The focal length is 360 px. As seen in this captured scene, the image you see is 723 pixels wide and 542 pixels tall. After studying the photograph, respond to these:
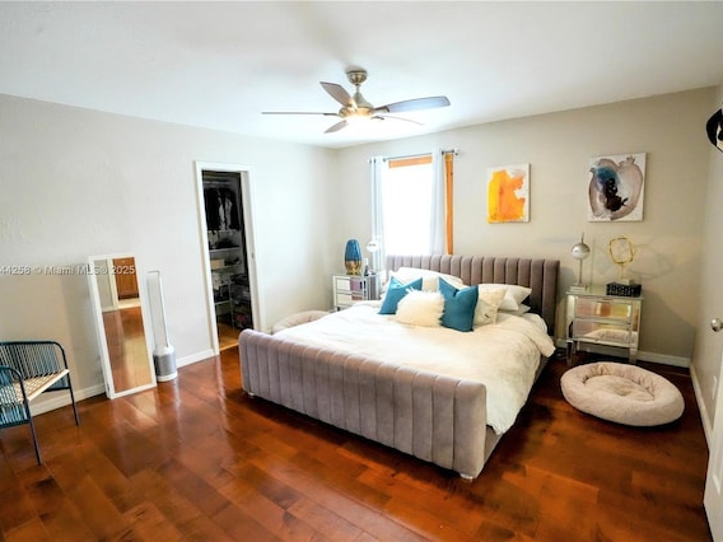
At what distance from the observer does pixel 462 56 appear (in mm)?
2269

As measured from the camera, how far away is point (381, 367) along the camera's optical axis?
88.1 inches

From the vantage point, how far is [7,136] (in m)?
2.79

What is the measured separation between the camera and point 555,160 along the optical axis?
354 cm

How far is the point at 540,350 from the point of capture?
2888 mm

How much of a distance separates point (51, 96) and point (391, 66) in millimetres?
2597

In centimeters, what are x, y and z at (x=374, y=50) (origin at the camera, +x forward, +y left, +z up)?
(218, -9, 135)

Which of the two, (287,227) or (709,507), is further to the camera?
(287,227)

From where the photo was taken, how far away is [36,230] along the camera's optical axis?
2.96 metres

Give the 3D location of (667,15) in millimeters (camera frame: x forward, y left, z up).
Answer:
(1797, -1619, 1347)

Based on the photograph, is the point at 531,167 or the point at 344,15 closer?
the point at 344,15

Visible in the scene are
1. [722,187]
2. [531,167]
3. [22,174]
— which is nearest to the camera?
[722,187]

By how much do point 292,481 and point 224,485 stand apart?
0.39 meters

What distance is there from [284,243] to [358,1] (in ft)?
11.0

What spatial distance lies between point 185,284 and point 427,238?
2846mm

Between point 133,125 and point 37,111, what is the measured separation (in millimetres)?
653

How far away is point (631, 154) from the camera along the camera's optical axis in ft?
10.4

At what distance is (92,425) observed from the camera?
2.83 meters

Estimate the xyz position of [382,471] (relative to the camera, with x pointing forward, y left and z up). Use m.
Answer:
(2.14, -0.13, -1.21)

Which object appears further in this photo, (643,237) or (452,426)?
(643,237)

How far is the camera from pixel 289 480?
6.94 ft

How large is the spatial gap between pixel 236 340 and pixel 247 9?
380 cm

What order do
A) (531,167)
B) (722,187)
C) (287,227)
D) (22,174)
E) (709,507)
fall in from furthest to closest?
1. (287,227)
2. (531,167)
3. (22,174)
4. (722,187)
5. (709,507)
